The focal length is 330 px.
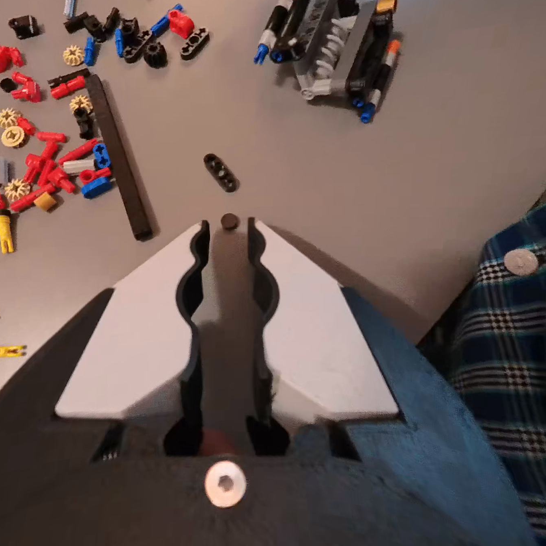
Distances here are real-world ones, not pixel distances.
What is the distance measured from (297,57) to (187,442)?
0.179 metres

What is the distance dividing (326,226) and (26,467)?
14.3 cm

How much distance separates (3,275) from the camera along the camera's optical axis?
0.479 ft

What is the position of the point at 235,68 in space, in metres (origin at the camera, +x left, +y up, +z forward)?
(0.023, 0.118, 0.180)

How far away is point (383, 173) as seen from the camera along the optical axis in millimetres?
172

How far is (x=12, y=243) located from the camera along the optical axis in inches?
5.87

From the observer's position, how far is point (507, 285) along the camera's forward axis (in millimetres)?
140

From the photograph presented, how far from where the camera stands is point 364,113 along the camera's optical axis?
0.565ft

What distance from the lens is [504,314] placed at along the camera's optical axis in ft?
0.451

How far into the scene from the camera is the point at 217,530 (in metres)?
0.046

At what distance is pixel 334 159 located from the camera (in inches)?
6.78

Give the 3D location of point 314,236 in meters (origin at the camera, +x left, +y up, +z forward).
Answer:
(-0.018, 0.019, 0.163)

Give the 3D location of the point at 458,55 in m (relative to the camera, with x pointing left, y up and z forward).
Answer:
(-0.099, 0.121, 0.190)

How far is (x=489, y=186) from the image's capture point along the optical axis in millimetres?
174

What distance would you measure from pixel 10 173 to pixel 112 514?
7.37 inches
